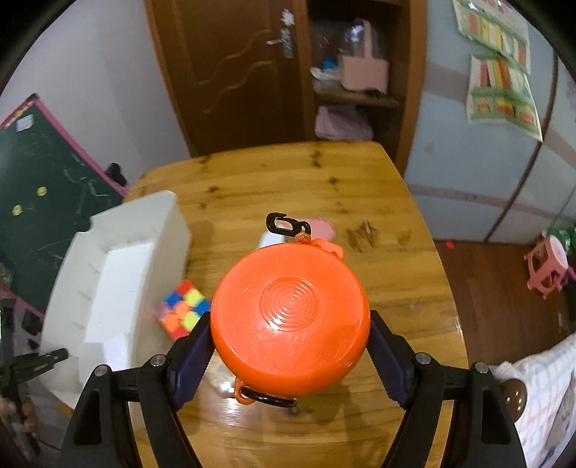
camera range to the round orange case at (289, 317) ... 9.1 cm.
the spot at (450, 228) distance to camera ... 98.3 cm.
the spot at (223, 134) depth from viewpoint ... 130.7 cm.
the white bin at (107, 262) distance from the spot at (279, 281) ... 43.0 cm.
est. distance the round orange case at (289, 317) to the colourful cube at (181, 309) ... 16.7 cm.
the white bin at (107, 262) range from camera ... 33.3 cm.
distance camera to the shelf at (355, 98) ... 60.4 cm.
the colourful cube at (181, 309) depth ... 20.8 cm.
